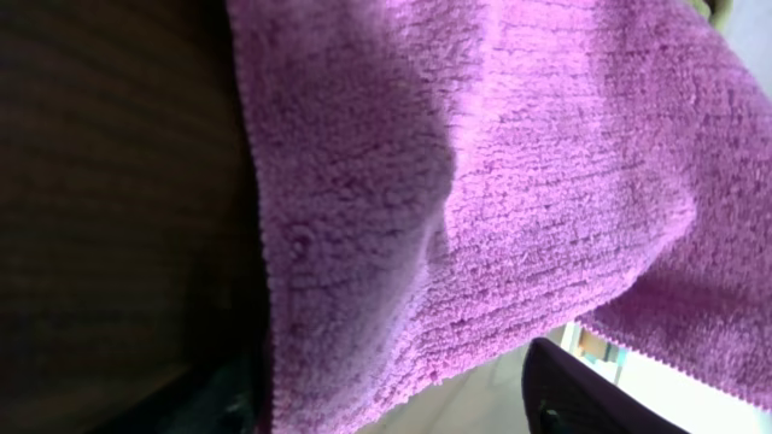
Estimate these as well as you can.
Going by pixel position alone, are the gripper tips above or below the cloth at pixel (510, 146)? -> below
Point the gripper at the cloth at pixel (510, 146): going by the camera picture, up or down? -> up
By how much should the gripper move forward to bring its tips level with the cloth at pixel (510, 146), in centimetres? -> 5.2
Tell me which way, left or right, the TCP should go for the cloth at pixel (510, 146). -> right
